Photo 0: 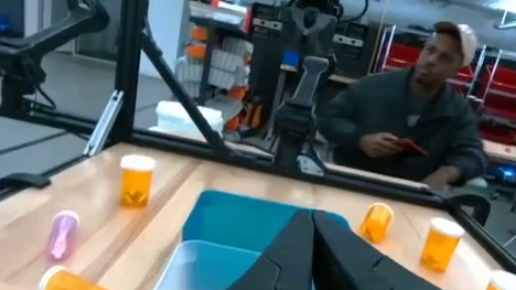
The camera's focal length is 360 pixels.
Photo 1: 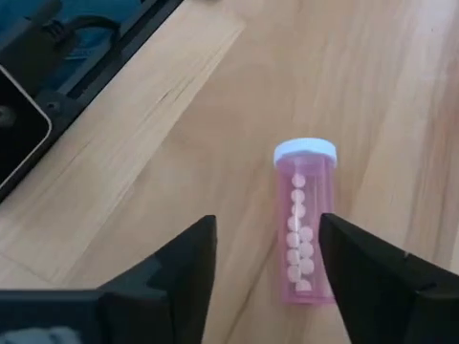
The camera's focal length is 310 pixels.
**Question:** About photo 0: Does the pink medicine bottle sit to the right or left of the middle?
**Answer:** left

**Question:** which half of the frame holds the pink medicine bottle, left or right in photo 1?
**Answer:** right

